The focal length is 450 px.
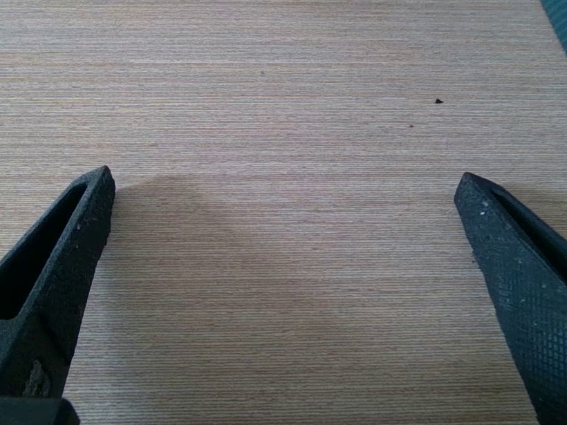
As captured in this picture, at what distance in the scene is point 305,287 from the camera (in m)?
0.125

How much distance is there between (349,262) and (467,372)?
0.040m

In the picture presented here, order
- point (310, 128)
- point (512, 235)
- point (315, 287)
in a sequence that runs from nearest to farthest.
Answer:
point (512, 235)
point (315, 287)
point (310, 128)

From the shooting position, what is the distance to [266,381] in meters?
0.113

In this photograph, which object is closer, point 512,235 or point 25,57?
point 512,235

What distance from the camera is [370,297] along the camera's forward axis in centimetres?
12.5

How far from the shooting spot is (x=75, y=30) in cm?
16.2

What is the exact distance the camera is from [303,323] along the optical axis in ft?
0.394

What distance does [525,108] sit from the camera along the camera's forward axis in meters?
0.160

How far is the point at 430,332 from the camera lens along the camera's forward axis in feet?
0.399

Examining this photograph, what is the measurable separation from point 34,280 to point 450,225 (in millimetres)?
112

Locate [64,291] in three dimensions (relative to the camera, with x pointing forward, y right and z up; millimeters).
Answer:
(84, -42, -15)

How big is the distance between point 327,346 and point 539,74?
0.128 m

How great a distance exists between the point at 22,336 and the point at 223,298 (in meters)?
0.060

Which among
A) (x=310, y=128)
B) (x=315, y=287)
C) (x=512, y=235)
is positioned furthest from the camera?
(x=310, y=128)

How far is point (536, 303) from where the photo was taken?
0.092 m

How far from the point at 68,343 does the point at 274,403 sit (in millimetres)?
52

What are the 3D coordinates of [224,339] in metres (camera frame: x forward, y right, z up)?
(0.117, -0.016, -0.033)

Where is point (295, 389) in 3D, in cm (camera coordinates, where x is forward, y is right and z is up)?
(11.2, 0.3, -4.4)

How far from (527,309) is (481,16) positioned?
0.133 metres

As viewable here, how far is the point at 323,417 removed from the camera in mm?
110

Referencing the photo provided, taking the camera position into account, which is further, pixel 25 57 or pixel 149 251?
pixel 25 57

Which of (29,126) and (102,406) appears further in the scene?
(29,126)
